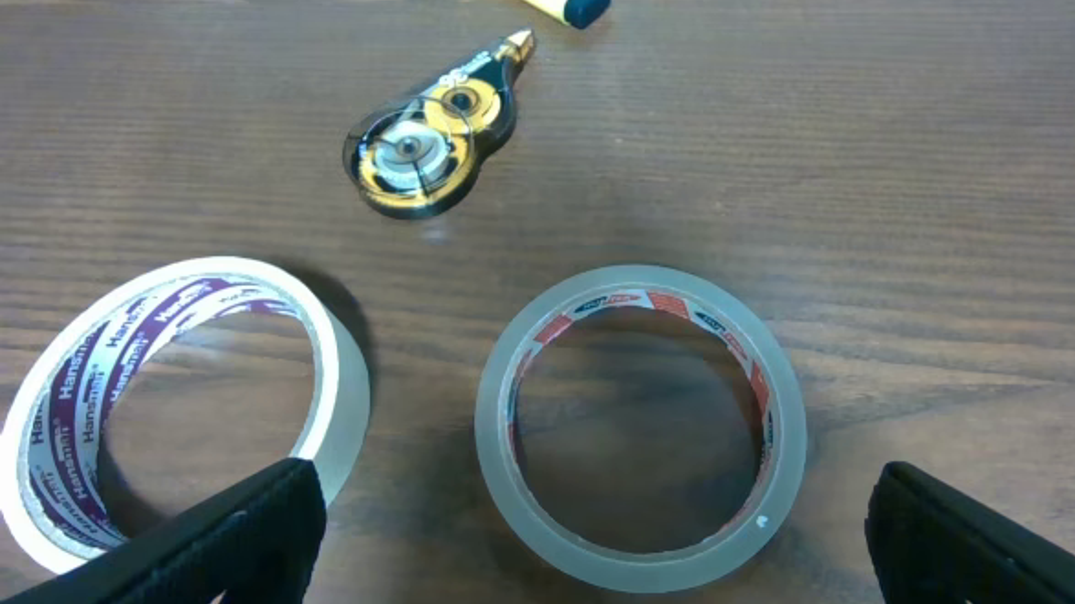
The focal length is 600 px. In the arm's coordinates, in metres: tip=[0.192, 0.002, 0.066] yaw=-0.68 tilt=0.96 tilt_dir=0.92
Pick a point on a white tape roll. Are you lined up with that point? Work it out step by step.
White tape roll: at (202, 290)
Going straight down, the gripper lands at: (592, 537)
Gap right in the image ≈ -0.124 m
Gap up in the image ≈ 0.071 m
Image right, in the arm's axes = (cos(yaw), sin(yaw)) = (cos(-0.68), sin(-0.68)) = (0.778, -0.629)
Image up, in the arm's axes = (-sin(yaw), cos(yaw)) = (0.629, 0.778)
Move = gap right · image right + gap up · image up = -0.124 · (0.778, -0.629) + 0.071 · (0.629, 0.778) = (-0.052, 0.133) m
Goal = tip + move = (0.192, 0.002) + (-0.052, 0.133) = (0.140, 0.135) m
Length of the move = √((-0.052)² + 0.133²) = 0.143 m
Lined up (within 0.02 m)? 0.143 ≥ 0.02, so no
